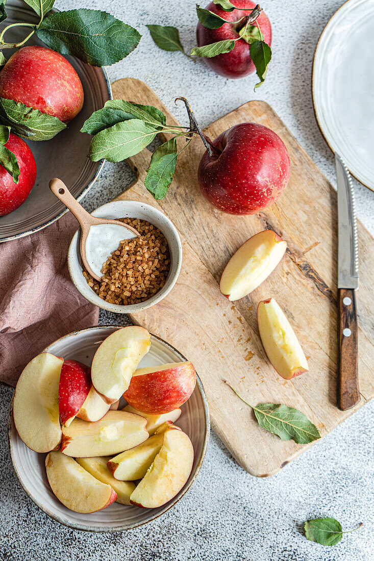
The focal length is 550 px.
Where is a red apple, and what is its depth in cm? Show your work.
Pixel: (245, 169)
Edge pixels: (212, 203), (277, 135)
Span in pixels = sqrt((277 - 212)**2 + (203 - 135)**2) = 94 px
True span ~ 7.6 cm
Depth = focal length * true span / span in pixels = 550 * 7.6 / 94 = 44.5 cm
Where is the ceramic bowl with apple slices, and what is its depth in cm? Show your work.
Pixel: (110, 428)
Edge pixels: (61, 523), (152, 336)
Span in pixels = sqrt((152 - 61)**2 + (523 - 336)**2) = 208 px
True span ~ 16.5 cm
Depth = focal length * true span / span in pixels = 550 * 16.5 / 208 = 43.6 cm
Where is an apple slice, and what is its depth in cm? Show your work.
Pixel: (39, 403)
Edge pixels: (36, 452), (42, 353)
Span in pixels = sqrt((42 - 36)**2 + (452 - 353)**2) = 99 px
True span ~ 7.7 cm
Depth = focal length * true span / span in pixels = 550 * 7.7 / 99 = 42.8 cm
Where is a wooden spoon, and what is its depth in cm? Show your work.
Pixel: (96, 234)
Edge pixels: (55, 177), (110, 253)
Span in pixels = sqrt((110 - 55)**2 + (253 - 177)**2) = 94 px
True span ~ 7.7 cm
Depth = focal length * true span / span in pixels = 550 * 7.7 / 94 = 45.1 cm
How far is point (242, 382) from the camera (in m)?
0.47
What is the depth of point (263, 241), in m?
0.47
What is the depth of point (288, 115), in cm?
51.0
